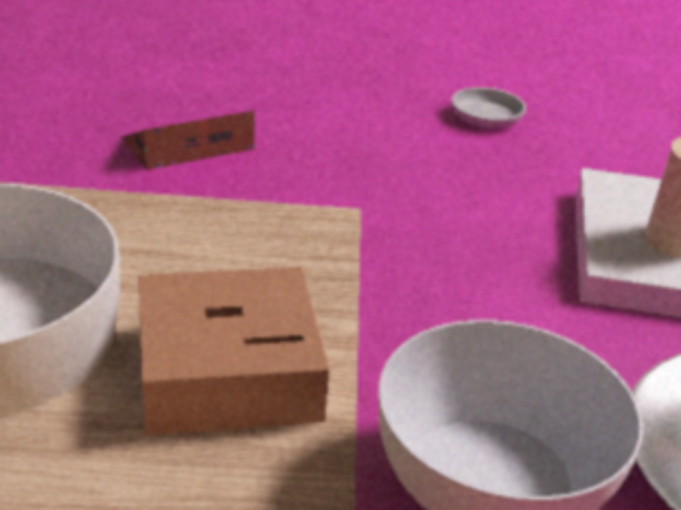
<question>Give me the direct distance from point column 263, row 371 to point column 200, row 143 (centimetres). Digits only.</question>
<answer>25.8</answer>
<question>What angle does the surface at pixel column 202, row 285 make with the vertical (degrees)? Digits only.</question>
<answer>90</answer>
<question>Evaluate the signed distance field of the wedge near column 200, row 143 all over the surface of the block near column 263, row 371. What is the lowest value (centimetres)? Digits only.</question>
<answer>16.6</answer>
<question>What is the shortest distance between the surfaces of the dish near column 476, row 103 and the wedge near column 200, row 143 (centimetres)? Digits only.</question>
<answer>15.6</answer>
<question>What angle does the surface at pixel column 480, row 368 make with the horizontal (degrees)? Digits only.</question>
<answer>68</answer>
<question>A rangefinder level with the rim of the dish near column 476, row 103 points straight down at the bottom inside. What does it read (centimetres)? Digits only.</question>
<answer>0.9</answer>
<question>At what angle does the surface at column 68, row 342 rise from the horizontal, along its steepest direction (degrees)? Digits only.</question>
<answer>86</answer>
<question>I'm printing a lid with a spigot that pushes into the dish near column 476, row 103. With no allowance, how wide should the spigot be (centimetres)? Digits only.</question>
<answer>5.1</answer>
